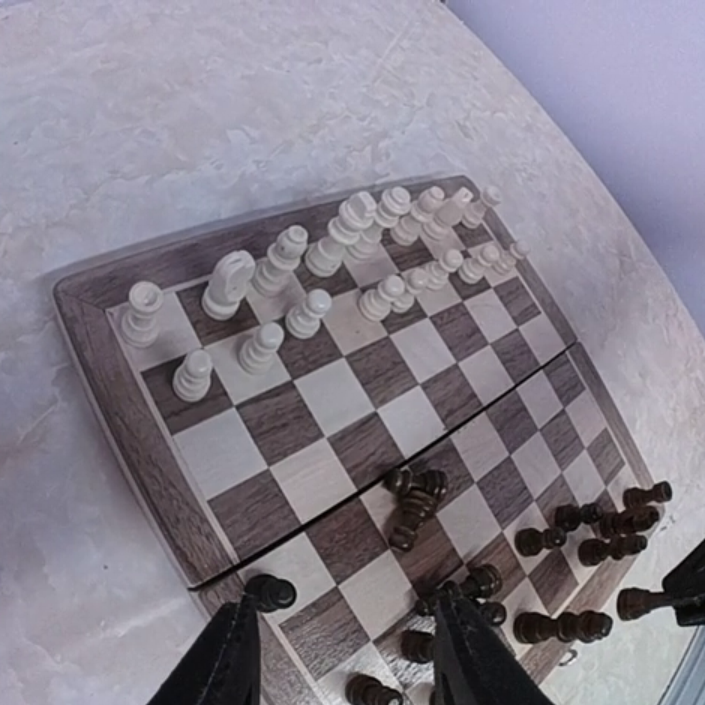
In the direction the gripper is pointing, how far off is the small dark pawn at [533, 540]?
~122 millimeters
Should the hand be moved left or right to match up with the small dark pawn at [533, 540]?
right
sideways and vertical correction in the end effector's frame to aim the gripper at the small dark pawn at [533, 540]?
right 100 millimeters, down 107 millimeters
